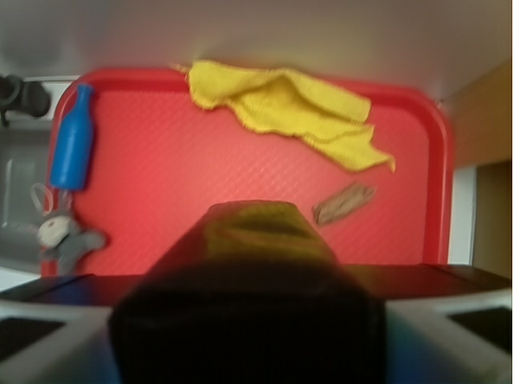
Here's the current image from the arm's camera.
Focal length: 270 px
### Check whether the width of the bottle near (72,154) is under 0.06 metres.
Yes.

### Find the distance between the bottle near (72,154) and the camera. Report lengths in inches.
About 9.9 inches.

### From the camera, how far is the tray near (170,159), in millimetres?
Close to 269 millimetres.

